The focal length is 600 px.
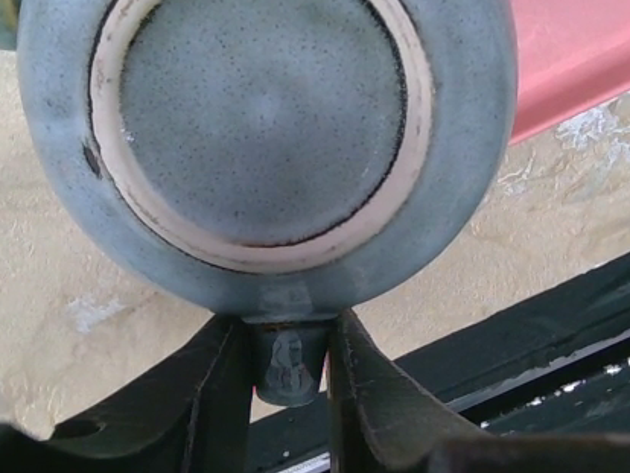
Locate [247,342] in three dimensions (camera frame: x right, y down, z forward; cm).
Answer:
(-1.4, 2.2, 12.5)

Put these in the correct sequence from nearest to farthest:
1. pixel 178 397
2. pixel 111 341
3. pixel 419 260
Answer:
pixel 178 397 → pixel 419 260 → pixel 111 341

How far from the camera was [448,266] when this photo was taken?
205 mm

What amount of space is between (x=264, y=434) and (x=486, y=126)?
0.562ft

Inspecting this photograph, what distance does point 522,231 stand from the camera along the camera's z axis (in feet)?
0.656

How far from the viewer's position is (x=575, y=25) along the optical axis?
0.170 metres

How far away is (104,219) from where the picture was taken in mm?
103

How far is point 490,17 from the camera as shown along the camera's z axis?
0.097 metres

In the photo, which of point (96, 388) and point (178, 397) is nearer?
point (178, 397)

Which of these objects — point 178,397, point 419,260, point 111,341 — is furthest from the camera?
point 111,341

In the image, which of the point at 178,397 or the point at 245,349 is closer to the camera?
the point at 178,397

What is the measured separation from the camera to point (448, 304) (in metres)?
0.211

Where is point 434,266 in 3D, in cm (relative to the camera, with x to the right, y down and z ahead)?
(4.1, 1.0, 20.4)

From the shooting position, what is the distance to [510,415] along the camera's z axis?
9.01 inches

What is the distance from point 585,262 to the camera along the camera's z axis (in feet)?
0.675

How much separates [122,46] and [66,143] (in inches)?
0.79

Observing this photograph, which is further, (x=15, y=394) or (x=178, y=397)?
(x=15, y=394)

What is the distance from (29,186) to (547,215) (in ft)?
0.555

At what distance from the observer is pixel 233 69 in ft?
0.296

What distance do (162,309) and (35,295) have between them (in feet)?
0.141

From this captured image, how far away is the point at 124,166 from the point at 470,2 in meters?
0.062

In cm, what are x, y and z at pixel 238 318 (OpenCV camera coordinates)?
(-1.6, 1.7, 12.6)

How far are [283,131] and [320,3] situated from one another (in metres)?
0.020
